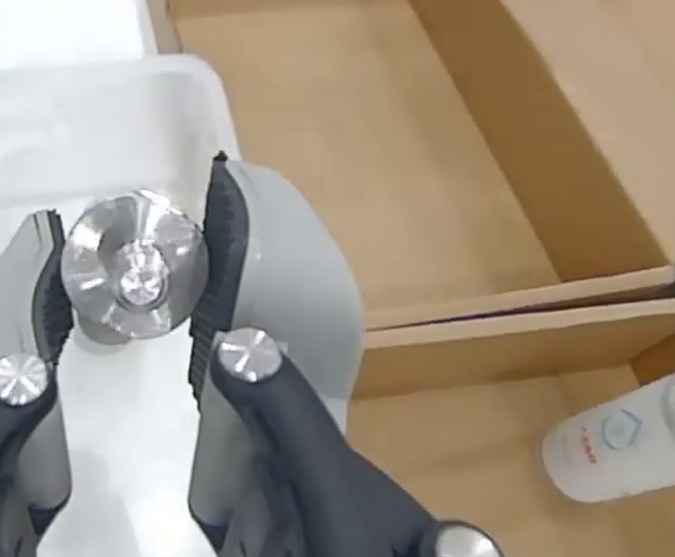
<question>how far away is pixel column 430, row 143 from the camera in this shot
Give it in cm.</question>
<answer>43.7 cm.</answer>
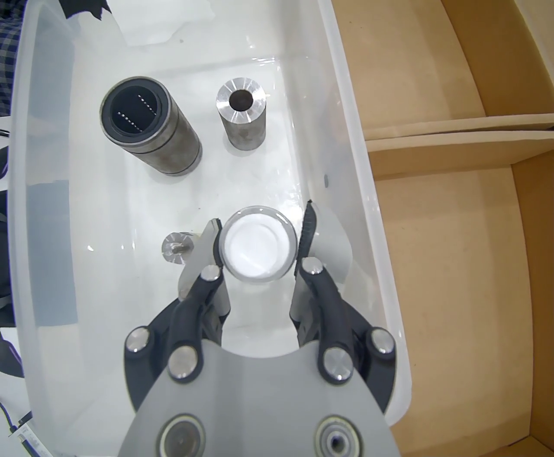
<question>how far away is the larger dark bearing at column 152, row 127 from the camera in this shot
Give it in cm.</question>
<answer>13.3 cm.</answer>
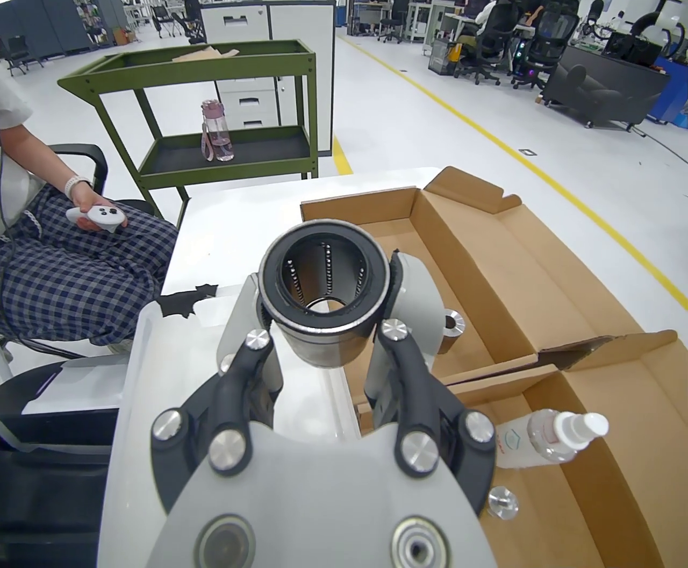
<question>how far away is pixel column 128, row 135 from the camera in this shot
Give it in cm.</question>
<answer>220.1 cm.</answer>
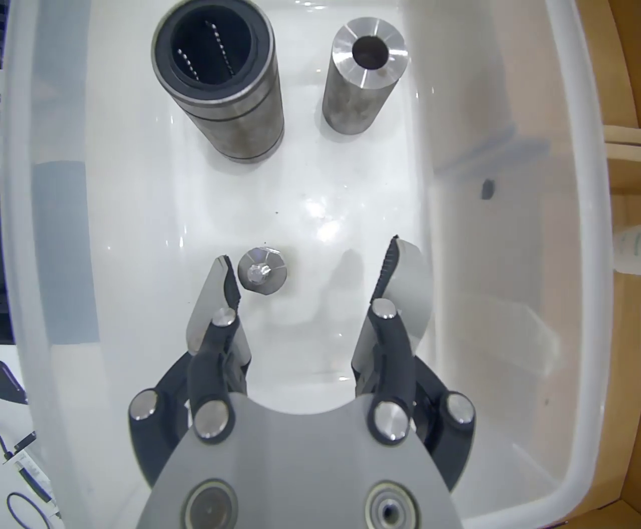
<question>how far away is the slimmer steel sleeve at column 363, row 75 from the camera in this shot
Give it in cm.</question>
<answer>11.2 cm.</answer>
